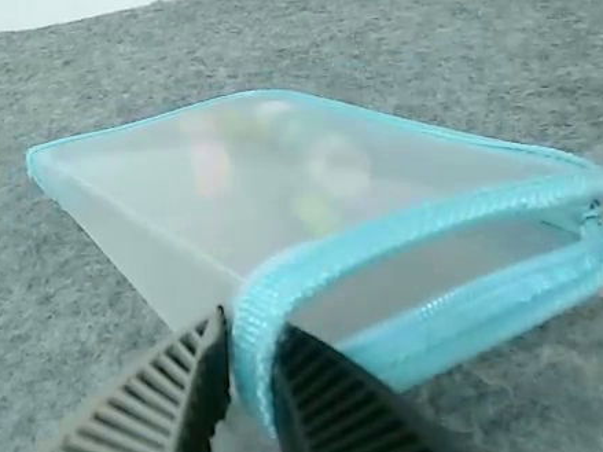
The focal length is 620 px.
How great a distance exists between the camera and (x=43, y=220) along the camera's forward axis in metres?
0.287

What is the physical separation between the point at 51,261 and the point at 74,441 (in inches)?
7.61

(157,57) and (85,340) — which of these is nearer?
(85,340)

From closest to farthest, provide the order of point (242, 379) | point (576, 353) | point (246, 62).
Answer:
point (242, 379) → point (576, 353) → point (246, 62)

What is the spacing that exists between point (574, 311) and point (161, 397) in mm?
172

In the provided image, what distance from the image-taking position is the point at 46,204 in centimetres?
29.6

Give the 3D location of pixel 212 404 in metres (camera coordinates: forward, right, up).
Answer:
(0.111, -0.016, -0.032)

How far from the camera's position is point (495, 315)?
0.145 m

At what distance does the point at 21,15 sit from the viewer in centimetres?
41.2

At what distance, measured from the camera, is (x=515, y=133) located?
294 mm

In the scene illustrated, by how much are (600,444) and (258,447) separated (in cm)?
10.5

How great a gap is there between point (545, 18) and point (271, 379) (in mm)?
323

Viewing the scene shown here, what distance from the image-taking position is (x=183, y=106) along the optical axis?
1.108ft

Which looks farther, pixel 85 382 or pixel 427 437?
pixel 85 382

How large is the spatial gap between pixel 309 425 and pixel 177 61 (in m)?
0.314

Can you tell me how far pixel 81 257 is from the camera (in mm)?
268

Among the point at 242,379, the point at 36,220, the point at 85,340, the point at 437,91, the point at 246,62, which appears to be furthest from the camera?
the point at 246,62

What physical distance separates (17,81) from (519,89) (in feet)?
0.950

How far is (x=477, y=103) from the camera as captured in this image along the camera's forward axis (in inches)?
12.36

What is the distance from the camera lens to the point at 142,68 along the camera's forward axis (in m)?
0.370

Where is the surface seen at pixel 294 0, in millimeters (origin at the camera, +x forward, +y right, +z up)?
(407, -5, 148)

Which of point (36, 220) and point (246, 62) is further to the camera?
point (246, 62)

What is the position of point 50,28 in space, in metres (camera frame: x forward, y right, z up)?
(0.416, -0.169, 0.133)
